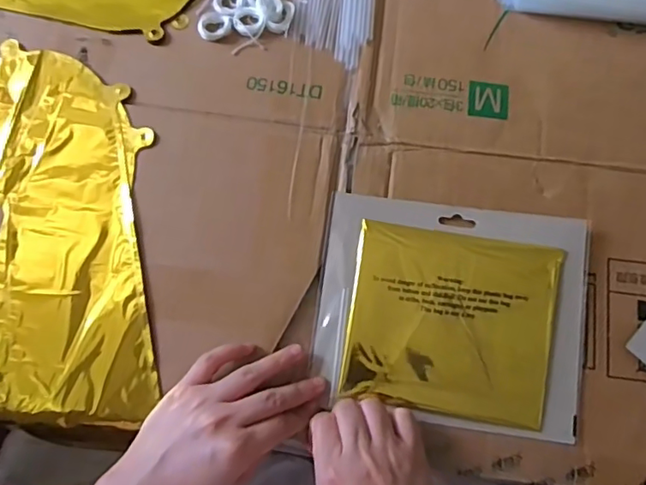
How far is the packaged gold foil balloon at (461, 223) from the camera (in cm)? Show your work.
Endpoints: (319, 305), (584, 334)
True size ≈ 20.1 cm
Size in pixels = √((584 − 319)² + (334 − 305)²) = 267 px
Focal length ≈ 550 px
Distance from the camera = focal length × true size / size in pixels = 550 × 20.1 / 267 = 41.4 cm
